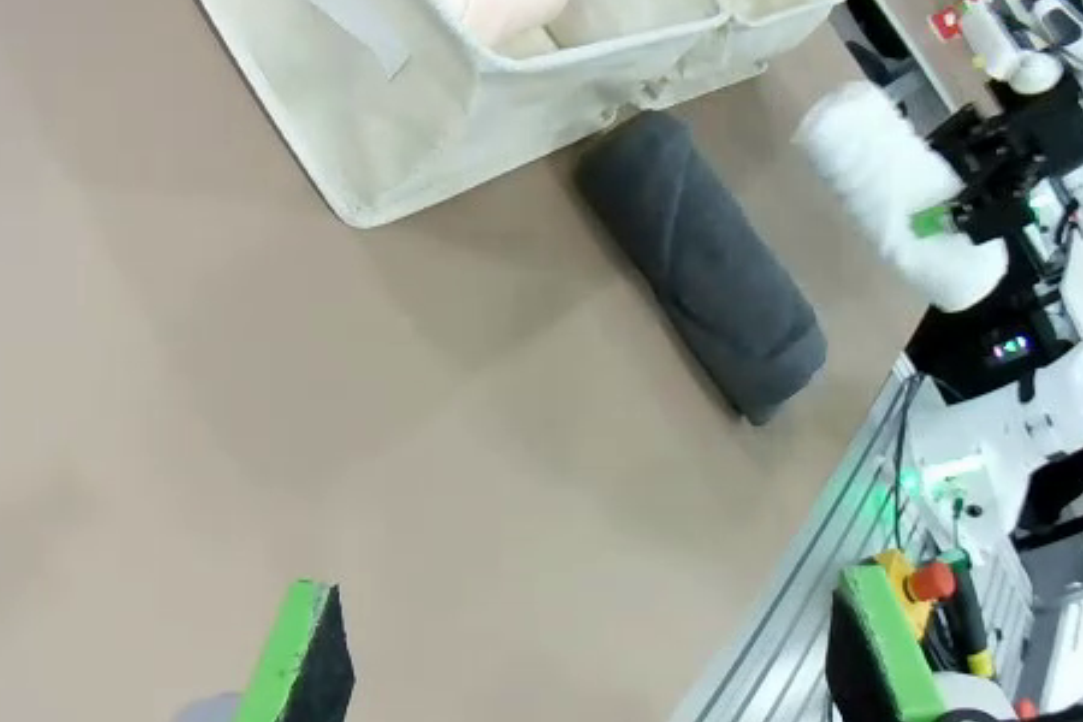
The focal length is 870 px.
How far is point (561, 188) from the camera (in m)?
0.571
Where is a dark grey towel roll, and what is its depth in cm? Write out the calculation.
Pixel: (730, 294)
Endpoints: (614, 133), (796, 393)
Size in the image = √((796 − 614)² + (393 − 133)²) = 317 px
Physical size ≈ 20.7 cm
Depth = focal length × physical size / size in the image = 870 × 20.7 / 317 = 56.8 cm
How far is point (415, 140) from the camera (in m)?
0.410
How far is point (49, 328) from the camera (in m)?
0.320
